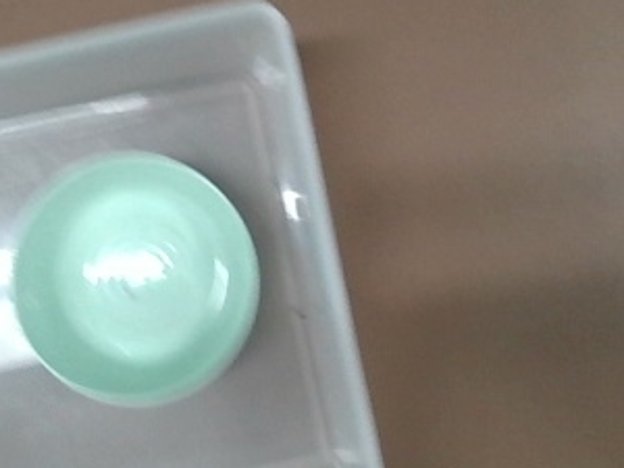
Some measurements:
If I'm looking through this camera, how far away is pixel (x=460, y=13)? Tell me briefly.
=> Pixel (x=460, y=13) sits about 0.443 m away.
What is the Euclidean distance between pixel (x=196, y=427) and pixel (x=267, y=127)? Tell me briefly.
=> 0.165 m or so.
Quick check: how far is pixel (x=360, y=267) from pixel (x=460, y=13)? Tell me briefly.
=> About 0.148 m.
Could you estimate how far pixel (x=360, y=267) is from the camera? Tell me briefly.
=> I'd say 0.438 m.
